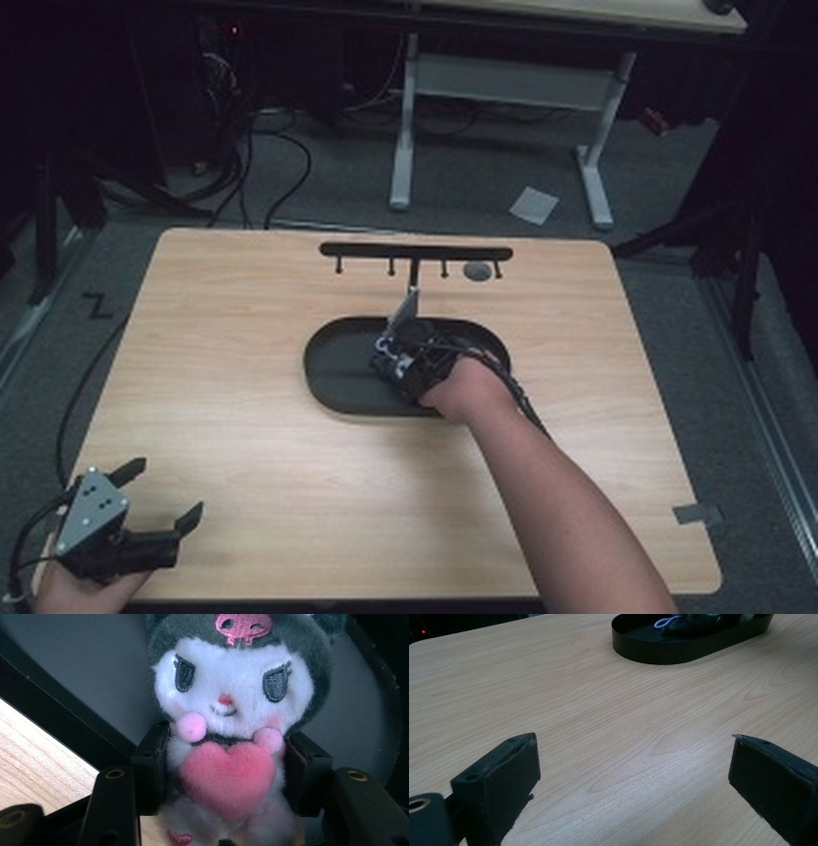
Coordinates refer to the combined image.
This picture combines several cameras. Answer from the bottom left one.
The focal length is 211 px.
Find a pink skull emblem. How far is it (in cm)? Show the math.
Pixel: (243, 627)
Opposite edges: (216, 629), (269, 629)
Size in the image = 269 − 216 = 53 px
Real size ≈ 1.7 cm
Distance = focal length × real size ÷ size in the image = 211 × 1.7 ÷ 53 = 6.8 cm
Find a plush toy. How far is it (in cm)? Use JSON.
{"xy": [236, 711], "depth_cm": 7.4}
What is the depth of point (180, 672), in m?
0.074
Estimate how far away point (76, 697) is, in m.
0.111
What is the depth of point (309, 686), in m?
0.070
